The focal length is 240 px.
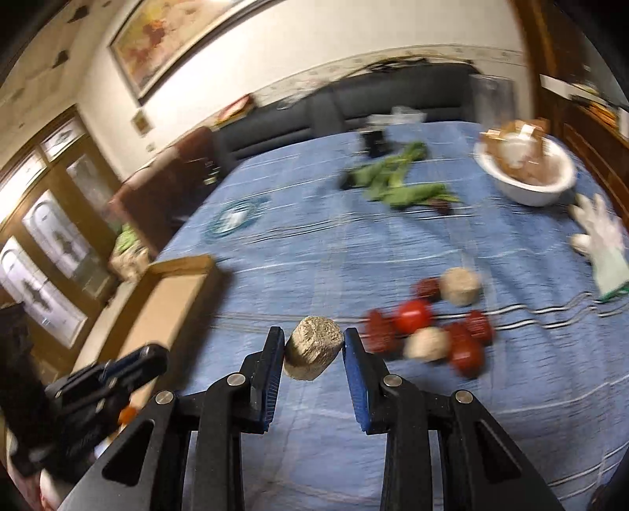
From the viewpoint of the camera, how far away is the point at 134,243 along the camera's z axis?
1.875 meters

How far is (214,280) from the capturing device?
310mm

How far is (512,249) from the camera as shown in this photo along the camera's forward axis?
0.185 meters

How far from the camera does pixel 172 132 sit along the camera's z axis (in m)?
1.757

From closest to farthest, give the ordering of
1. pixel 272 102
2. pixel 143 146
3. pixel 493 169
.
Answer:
1. pixel 493 169
2. pixel 272 102
3. pixel 143 146

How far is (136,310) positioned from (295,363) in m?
0.400

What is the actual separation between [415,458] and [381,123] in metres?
0.916

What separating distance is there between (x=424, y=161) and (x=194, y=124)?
2.083m

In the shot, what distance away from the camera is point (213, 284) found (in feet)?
1.005

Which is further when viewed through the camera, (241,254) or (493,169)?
(241,254)

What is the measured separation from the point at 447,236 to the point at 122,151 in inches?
139.92

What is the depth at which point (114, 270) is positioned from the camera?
216.4 cm

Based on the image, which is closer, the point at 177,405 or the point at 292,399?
the point at 177,405

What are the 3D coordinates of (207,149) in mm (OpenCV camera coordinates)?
(-786, -929, 1547)

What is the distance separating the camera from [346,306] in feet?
0.755

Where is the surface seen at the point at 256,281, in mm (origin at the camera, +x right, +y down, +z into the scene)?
(-69, 13, 302)

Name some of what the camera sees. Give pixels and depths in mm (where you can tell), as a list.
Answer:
- blue-rimmed plate [233, 218]: 451 mm
- white bowl [527, 188]
- white glove [601, 239]
- cardboard box [169, 310]: 330 mm

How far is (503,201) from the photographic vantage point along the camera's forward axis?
0.736ft
